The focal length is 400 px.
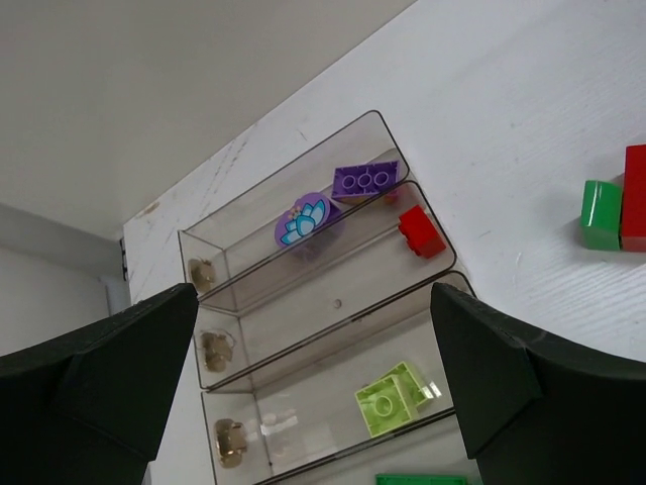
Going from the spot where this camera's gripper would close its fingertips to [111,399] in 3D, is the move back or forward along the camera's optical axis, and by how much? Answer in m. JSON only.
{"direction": "back", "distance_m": 0.056}

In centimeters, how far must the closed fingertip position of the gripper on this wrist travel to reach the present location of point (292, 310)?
23.5

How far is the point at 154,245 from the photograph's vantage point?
0.506 metres

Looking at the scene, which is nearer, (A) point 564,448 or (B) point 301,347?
(A) point 564,448

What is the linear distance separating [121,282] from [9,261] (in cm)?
17.0

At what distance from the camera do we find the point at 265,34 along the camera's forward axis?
0.399 meters

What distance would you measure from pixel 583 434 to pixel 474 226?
0.276 metres

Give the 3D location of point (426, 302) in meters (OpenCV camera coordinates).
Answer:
(0.079, 0.043, 0.312)

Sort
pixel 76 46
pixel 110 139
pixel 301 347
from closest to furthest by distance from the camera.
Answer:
pixel 301 347 < pixel 76 46 < pixel 110 139

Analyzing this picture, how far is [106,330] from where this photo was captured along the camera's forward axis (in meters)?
0.098

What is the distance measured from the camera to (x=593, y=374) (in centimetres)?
6.1

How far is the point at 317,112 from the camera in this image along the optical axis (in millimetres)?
444

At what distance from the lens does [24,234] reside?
0.513m

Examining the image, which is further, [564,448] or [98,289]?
[98,289]

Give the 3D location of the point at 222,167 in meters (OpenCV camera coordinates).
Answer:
(-0.129, -0.101, 0.491)

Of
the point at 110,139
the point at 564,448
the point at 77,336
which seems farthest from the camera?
the point at 110,139

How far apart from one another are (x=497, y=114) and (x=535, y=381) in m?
0.321

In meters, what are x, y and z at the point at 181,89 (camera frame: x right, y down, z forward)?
(-0.154, -0.168, 0.417)

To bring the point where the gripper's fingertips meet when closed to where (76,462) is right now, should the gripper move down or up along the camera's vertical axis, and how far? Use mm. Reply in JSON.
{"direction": "down", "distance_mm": 28}

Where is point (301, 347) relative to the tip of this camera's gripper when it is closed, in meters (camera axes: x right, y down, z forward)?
(-0.013, 0.058, 0.149)

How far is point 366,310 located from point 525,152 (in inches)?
7.35

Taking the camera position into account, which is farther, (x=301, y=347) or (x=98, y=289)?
(x=98, y=289)

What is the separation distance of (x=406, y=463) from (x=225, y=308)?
21.5 centimetres

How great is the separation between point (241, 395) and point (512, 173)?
30.2cm

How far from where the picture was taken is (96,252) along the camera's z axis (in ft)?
1.924

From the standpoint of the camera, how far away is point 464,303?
11.6cm

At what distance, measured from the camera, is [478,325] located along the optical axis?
0.102 metres
